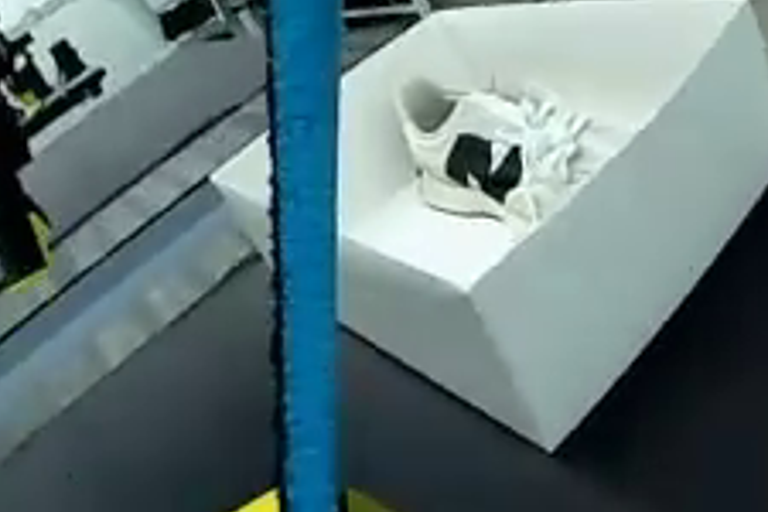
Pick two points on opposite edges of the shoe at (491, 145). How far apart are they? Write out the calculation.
True size ≈ 10.2 cm
Edge pixels: (485, 213), (496, 94)
Apparent size = √((496 - 485)² + (213 - 94)²) = 120 px
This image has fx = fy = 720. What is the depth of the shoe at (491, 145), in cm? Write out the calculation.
Distance = focal length × true size / apparent size = 720 × 10.2 / 120 = 61.2 cm
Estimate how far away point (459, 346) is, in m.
0.400
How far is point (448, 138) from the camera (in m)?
0.608
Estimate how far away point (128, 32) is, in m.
3.825
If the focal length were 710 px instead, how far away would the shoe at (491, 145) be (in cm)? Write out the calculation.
Distance = focal length × true size / apparent size = 710 × 10.2 / 120 = 60.3 cm
